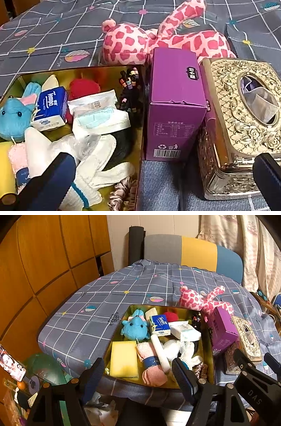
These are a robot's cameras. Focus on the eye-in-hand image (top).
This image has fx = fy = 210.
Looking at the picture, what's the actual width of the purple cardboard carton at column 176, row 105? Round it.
0.06 m.
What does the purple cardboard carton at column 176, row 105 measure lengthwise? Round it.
0.15 m.
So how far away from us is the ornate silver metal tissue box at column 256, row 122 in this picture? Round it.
0.20 m.
